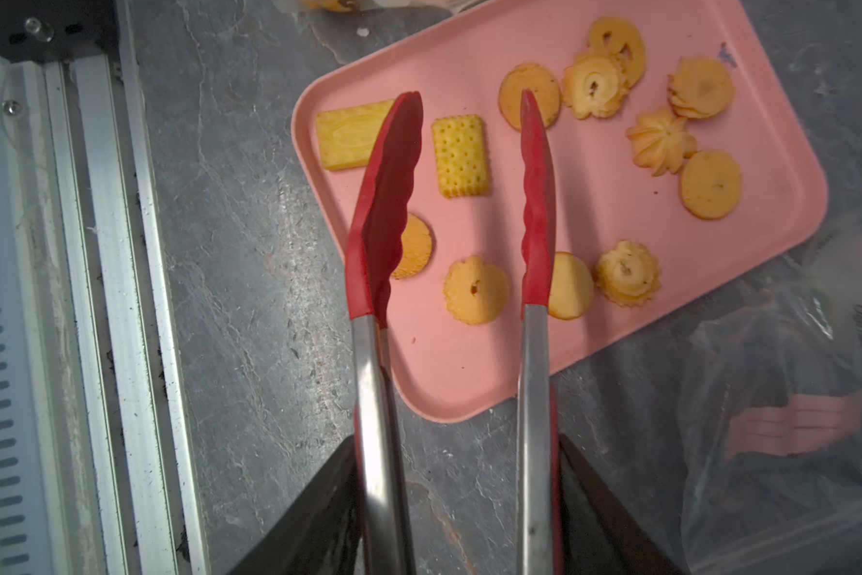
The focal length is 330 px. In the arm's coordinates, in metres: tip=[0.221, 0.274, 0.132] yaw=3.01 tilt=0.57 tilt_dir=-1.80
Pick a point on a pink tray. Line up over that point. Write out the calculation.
Pink tray: at (453, 376)
Going straight down, the gripper lands at: (447, 379)
Error right in the picture: about 0.003 m
Error up in the picture: about 0.001 m
Picture right, in the arm's axes = (cos(yaw), sin(yaw)) = (cos(3.01), sin(3.01)) = (-0.991, 0.131)
Picture up, in the arm's axes = (-sin(yaw), cos(yaw)) = (-0.131, -0.991)
Move = error right * picture right + error up * picture up = 0.003 * (-0.991, 0.131) + 0.001 * (-0.131, -0.991) = (-0.003, -0.001) m
New position = tip + move = (0.221, 0.274) + (-0.003, -0.001) = (0.218, 0.273) m
Distance to move = sqrt((-0.003)^2 + (-0.001)^2) = 0.003 m
Lined up before moving (within 0.02 m)? 0.003 < 0.02, so yes
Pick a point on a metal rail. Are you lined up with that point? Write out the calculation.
Metal rail: at (95, 296)
Going straight down, the gripper lands at: (447, 379)
Error right in the picture: about -0.229 m
Error up in the picture: about 0.047 m
Picture right, in the arm's axes = (cos(yaw), sin(yaw)) = (cos(3.01), sin(3.01)) = (-0.991, 0.131)
Picture up, in the arm's axes = (-sin(yaw), cos(yaw)) = (-0.131, -0.991)
Move = error right * picture right + error up * picture up = -0.229 * (-0.991, 0.131) + 0.047 * (-0.131, -0.991) = (0.221, -0.077) m
New position = tip + move = (0.221, 0.274) + (0.221, -0.077) = (0.442, 0.197) m
Distance to move = sqrt(0.221^2 + (-0.077)^2) = 0.234 m
Lined up (within 0.02 m)? 0.234 >= 0.02, so no
